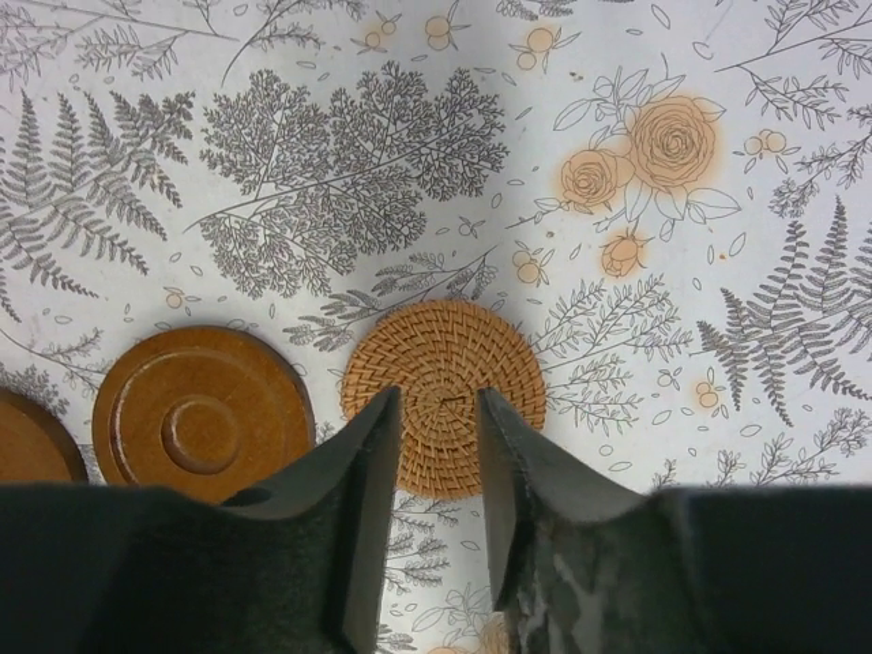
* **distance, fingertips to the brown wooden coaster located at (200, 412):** 0.166 meters.
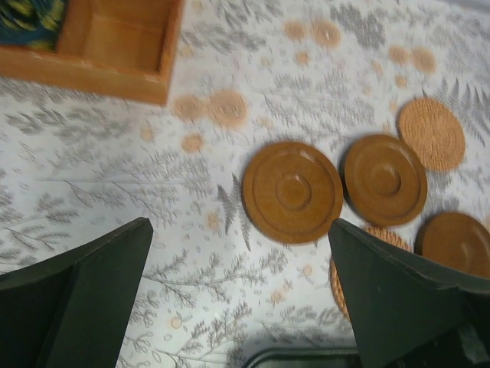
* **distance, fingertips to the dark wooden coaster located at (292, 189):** 0.170 meters.
